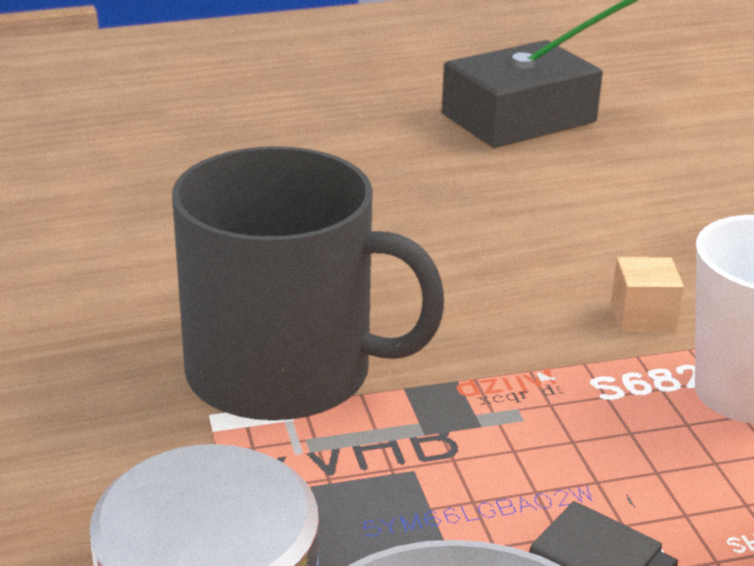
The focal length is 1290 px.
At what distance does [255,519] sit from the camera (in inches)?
18.81

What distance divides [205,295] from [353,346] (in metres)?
0.073

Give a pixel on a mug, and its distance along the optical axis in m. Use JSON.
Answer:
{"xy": [285, 291], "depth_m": 0.549}

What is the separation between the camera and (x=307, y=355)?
569 millimetres

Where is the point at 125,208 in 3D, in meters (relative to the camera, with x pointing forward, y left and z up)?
(0.754, 0.147, 0.043)

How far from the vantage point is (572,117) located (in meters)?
0.849

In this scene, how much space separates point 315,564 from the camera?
485mm

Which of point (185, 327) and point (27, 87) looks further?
point (27, 87)

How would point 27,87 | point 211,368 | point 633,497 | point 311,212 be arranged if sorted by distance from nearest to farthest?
point 633,497 < point 211,368 < point 311,212 < point 27,87

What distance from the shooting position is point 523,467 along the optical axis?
22.06 inches

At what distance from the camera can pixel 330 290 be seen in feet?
1.831

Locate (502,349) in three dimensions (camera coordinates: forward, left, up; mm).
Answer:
(640, -62, -33)

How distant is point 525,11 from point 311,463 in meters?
0.593

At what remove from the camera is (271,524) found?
476 mm

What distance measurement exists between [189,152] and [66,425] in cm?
28.0

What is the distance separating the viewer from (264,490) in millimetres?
492

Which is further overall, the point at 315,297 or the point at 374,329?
the point at 374,329

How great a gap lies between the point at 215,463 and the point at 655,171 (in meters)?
0.412
